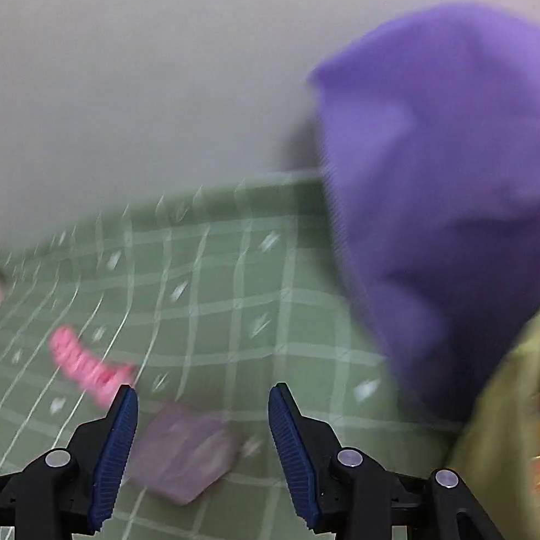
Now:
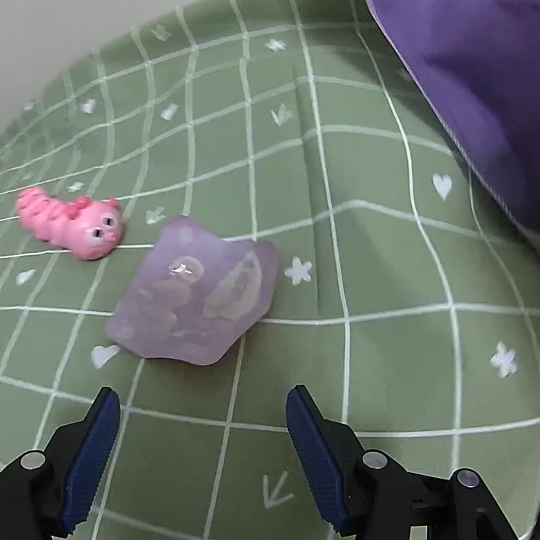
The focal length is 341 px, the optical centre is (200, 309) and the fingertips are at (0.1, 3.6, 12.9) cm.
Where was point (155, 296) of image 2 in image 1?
[155, 448]
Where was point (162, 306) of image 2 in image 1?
[159, 455]
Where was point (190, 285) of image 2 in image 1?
[179, 444]
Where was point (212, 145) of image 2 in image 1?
[207, 333]
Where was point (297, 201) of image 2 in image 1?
[258, 398]
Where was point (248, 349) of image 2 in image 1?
[212, 494]
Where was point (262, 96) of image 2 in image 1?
[252, 300]
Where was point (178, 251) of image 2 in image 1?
[173, 420]
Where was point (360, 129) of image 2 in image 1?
[313, 349]
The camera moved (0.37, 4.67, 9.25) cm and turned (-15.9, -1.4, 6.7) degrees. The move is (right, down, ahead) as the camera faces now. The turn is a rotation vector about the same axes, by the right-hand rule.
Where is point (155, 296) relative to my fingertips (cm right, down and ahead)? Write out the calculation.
Same point in image 1: (155, 448)
Lens distortion: too large to triangulate
Depth: about 17.8 cm
Right of the camera = (x - centre x) * depth / focal length = (155 - 200) * 17.8 / 341 = -2.3 cm
Down from the camera = (y - centre y) * depth / focal length = (296 - 309) * 17.8 / 341 = -0.7 cm
From the fingertips = (right, down, depth) - fingertips = (-2.3, -0.7, 17.8) - (0.1, 3.6, 12.9) = (-2.4, -4.3, 4.9) cm
Would the fingertips close on that exact spot? no
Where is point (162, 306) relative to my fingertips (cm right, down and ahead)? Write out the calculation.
Same point in image 1: (159, 455)
Lens distortion: too large to triangulate
Depth: about 17.5 cm
Right of the camera = (x - centre x) * depth / focal length = (162 - 200) * 17.5 / 341 = -2.0 cm
Down from the camera = (y - centre y) * depth / focal length = (306 - 309) * 17.5 / 341 = -0.2 cm
From the fingertips = (right, down, depth) - fingertips = (-2.0, -0.2, 17.5) - (0.1, 3.6, 12.9) = (-2.1, -3.8, 4.6) cm
Would the fingertips close on that exact spot? no
